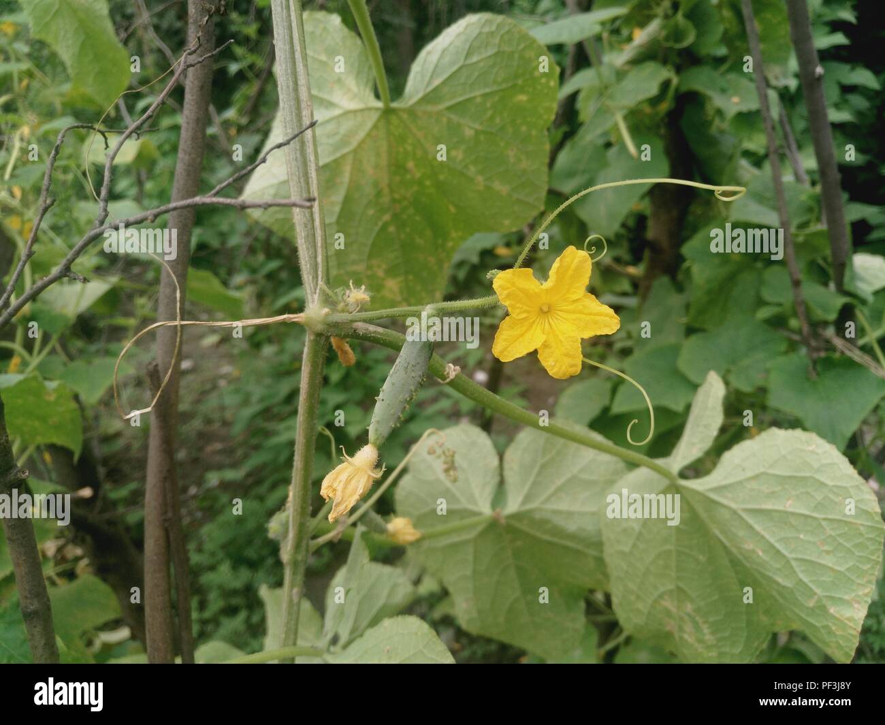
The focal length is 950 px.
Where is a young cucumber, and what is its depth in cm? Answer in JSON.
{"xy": [399, 389], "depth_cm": 32.8}
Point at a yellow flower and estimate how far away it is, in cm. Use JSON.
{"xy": [551, 314], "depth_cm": 32.5}
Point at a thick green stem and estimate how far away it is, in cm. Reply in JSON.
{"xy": [498, 402], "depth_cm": 37.8}
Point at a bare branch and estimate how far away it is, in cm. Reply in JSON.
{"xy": [141, 122], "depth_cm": 32.6}
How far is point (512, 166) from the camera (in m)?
0.526
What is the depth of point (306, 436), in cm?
36.6
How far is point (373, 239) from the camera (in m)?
0.542
